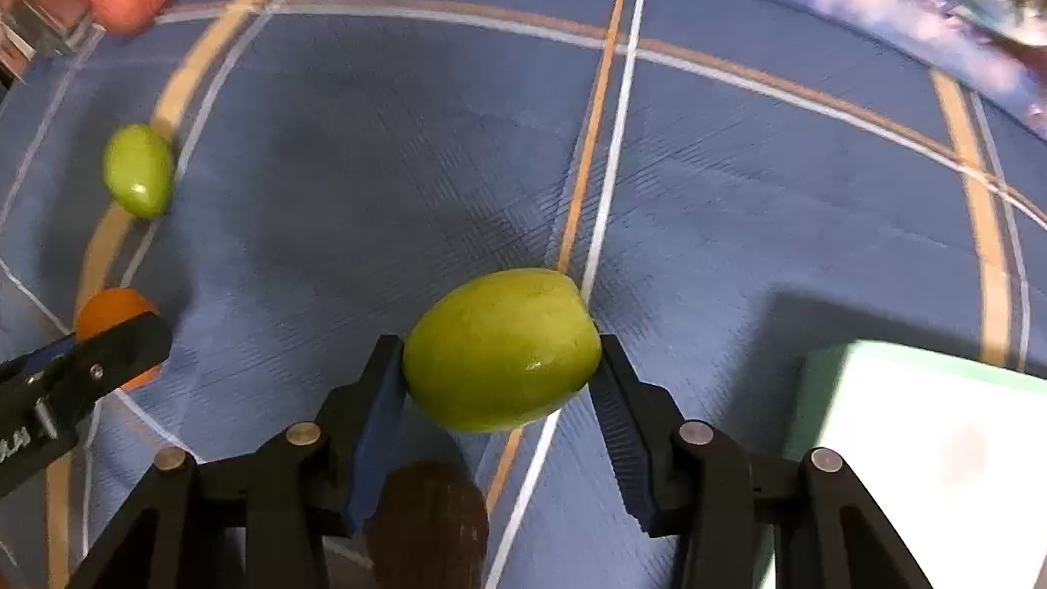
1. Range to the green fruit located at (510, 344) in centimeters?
9.7 centimeters
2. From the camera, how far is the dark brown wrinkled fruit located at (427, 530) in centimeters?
10.2 centimeters
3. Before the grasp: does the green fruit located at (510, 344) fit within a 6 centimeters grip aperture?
yes
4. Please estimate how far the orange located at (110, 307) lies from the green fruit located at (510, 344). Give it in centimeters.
14.9 centimeters
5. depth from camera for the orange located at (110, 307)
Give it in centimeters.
12.5 centimeters
